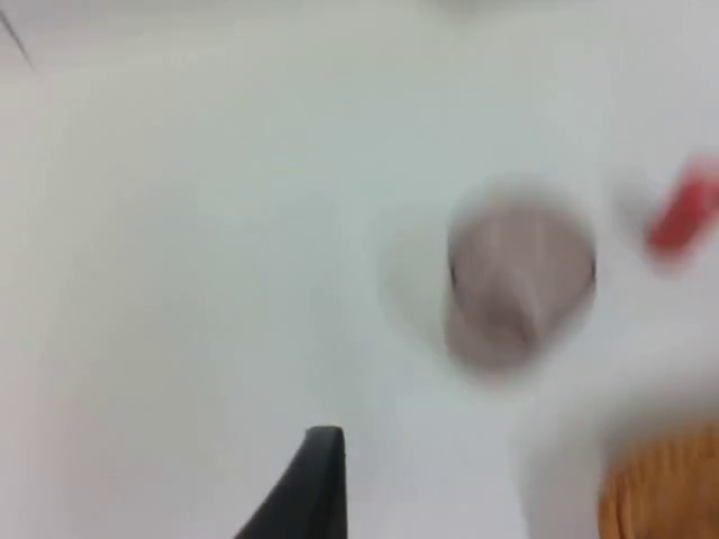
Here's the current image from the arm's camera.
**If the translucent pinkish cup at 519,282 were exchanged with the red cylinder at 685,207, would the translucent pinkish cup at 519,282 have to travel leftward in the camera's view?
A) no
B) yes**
A)

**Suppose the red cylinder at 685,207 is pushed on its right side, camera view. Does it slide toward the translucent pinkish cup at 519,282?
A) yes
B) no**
A)

